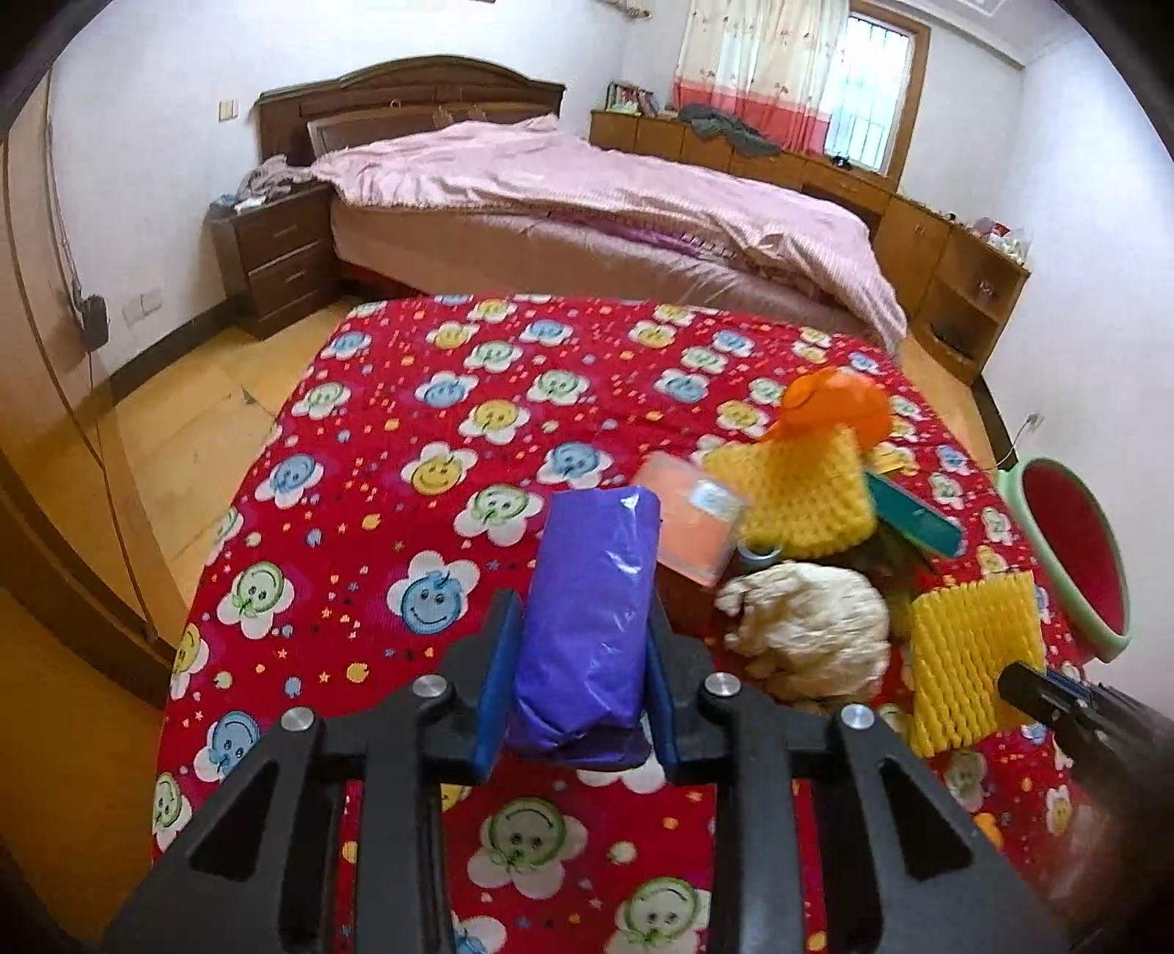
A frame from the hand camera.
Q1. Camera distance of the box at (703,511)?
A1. 6.2 inches

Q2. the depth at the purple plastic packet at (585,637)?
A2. 3.6 inches

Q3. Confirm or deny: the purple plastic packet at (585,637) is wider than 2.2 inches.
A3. No

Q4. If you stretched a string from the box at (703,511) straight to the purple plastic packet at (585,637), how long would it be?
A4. 3.2 inches

